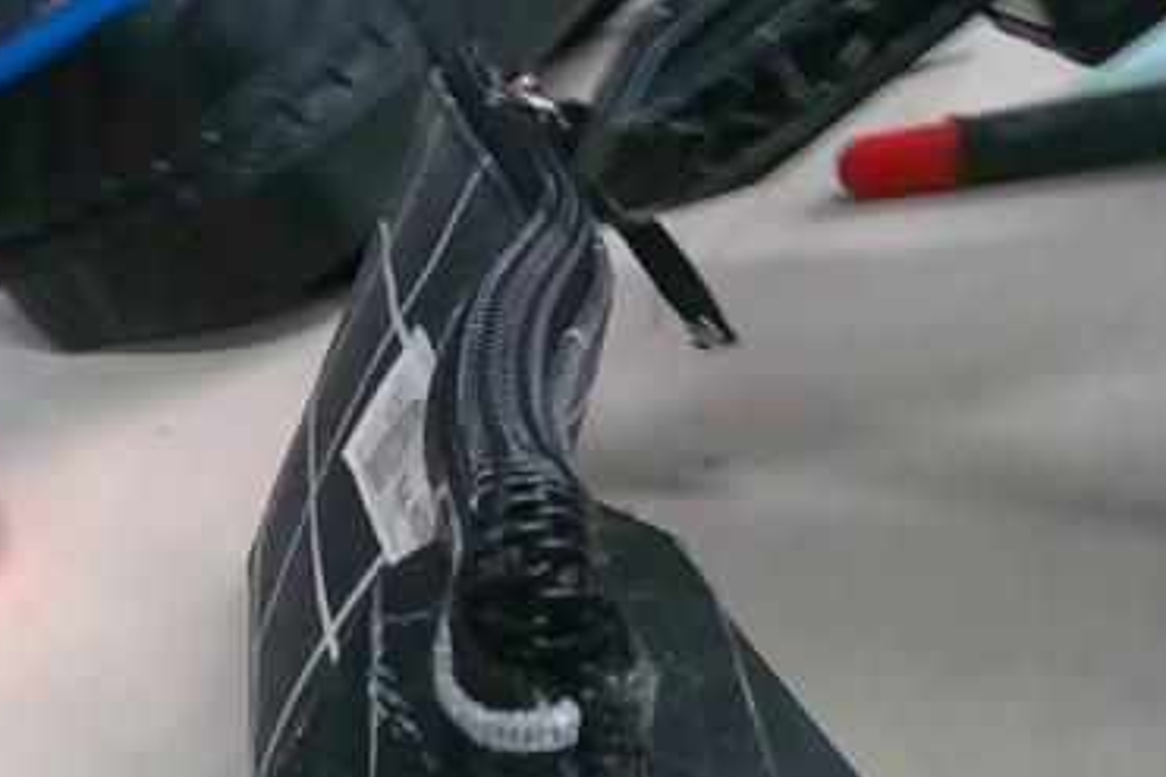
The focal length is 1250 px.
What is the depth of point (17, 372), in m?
0.547
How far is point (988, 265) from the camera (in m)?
0.295
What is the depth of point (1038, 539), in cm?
21.2
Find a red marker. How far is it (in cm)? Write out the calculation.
Location: (1114, 121)
Opposite edges: (1118, 90), (1129, 165)
Apparent size = √((1129 - 1118)² + (165 - 90)²) = 76 px
Actual size ≈ 2.0 cm
Depth = focal length · actual size / apparent size = 1250 · 2.0 / 76 = 32.9 cm
